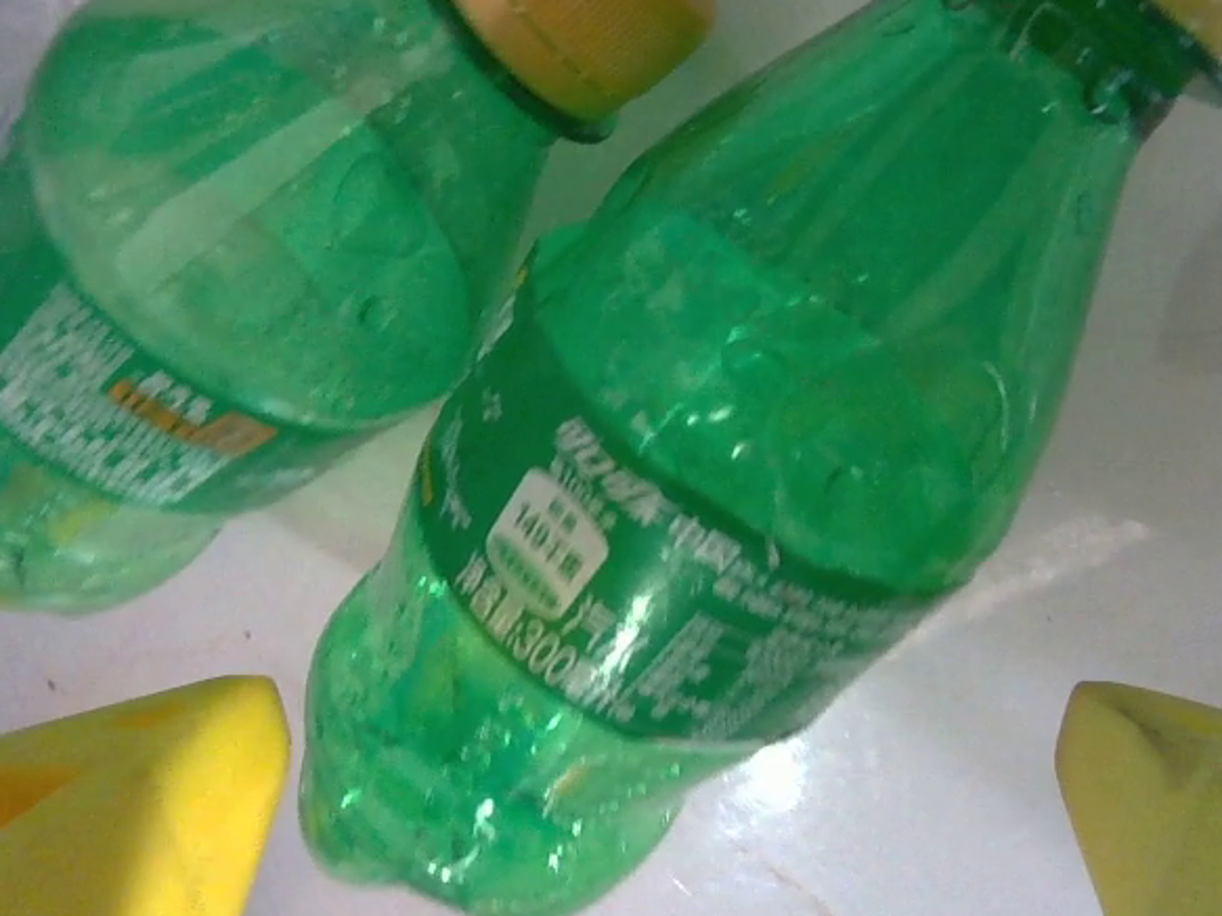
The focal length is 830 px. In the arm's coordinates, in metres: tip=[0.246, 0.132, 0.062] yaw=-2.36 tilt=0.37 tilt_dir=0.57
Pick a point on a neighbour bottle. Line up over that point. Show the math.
Neighbour bottle: at (206, 281)
Spot straight below the gripper: (674, 722)
Gap right in the image ≈ -0.053 m
Gap up in the image ≈ 0.048 m
Image right, in the arm's axes = (cos(yaw), sin(yaw)) = (cos(-2.36), sin(-2.36)) = (-0.710, -0.704)
Image up, in the arm's axes = (-sin(yaw), cos(yaw)) = (0.704, -0.710)
Move = gap right × image right + gap up × image up = -0.053 × (-0.710, -0.704) + 0.048 × (0.704, -0.710) = (0.071, 0.003) m
Target = tip + move = (0.246, 0.132) + (0.071, 0.003) = (0.317, 0.135) m
Length of the move = √(0.071² + 0.003²) = 0.071 m
Lined up to begin with (within 0.02 m)? 0.071 ≥ 0.02, so no
